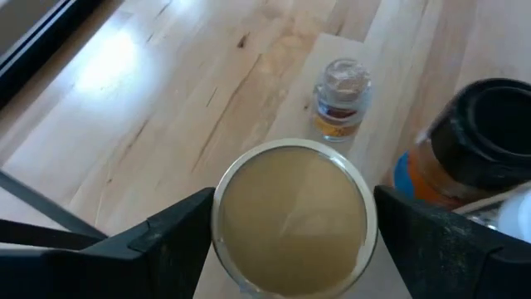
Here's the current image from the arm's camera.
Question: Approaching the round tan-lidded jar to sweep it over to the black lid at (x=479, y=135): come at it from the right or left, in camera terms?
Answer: left

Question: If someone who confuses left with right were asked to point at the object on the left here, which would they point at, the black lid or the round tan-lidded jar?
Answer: the black lid

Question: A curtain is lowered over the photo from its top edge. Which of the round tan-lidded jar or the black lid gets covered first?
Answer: the black lid

